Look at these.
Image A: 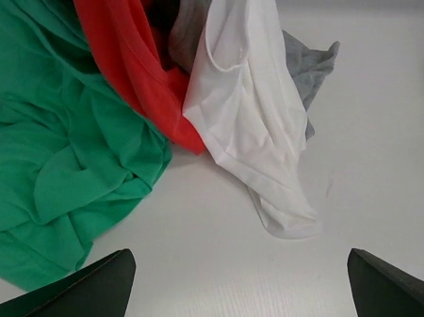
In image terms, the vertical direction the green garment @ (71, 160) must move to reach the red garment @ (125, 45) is up.
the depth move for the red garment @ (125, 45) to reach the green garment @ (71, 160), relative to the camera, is farther
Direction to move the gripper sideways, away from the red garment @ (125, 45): right.
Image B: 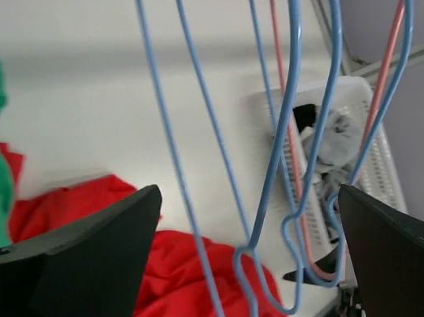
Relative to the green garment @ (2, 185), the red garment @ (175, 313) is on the right in the image.
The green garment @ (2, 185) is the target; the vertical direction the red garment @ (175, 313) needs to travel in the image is up.
